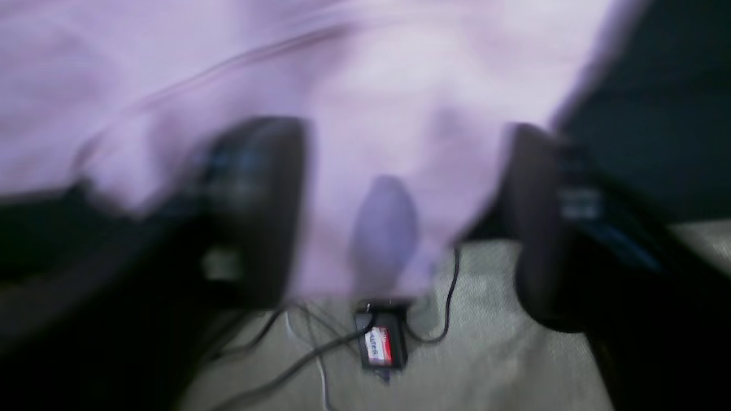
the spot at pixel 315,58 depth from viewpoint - 19.1 centimetres
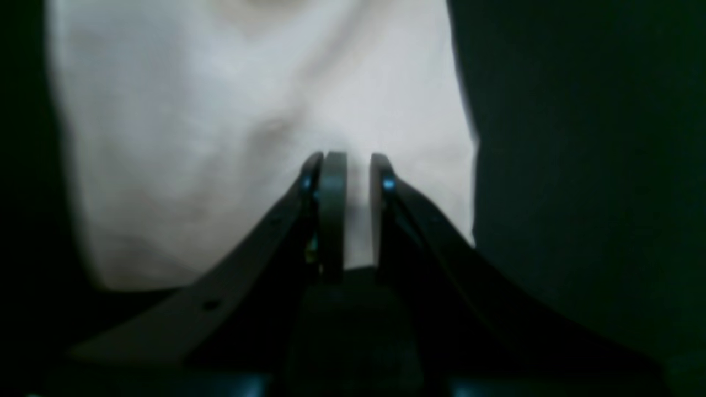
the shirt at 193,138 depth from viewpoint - 16.7 centimetres
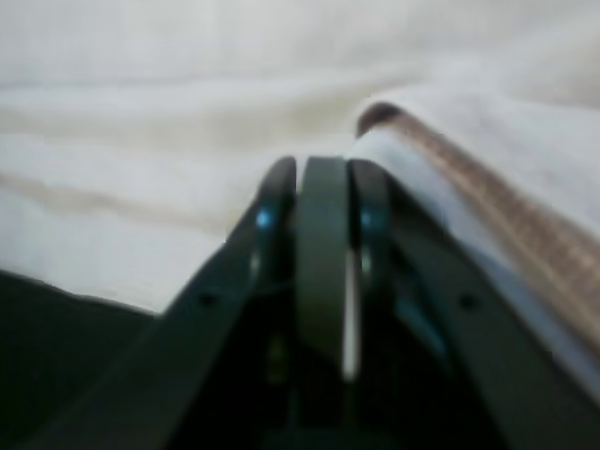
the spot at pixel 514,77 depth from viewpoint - 13.9 centimetres
